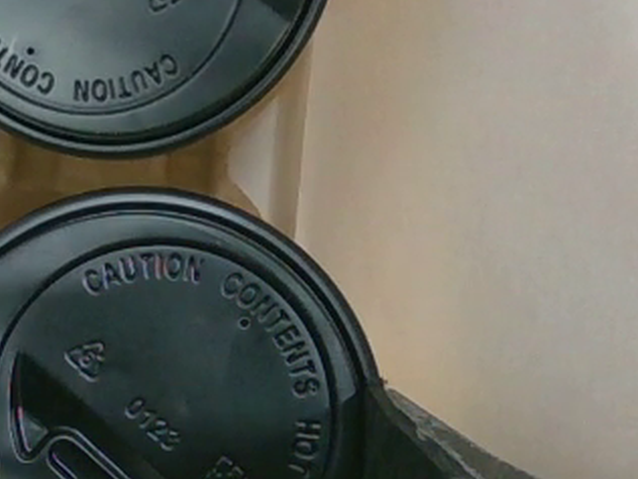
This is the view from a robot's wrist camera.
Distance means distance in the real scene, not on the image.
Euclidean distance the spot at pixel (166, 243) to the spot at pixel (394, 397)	2 inches
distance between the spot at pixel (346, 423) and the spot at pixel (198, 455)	1 inch
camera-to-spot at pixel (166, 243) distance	6 inches
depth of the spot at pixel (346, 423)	6 inches
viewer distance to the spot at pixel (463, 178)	9 inches
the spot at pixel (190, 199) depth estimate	6 inches
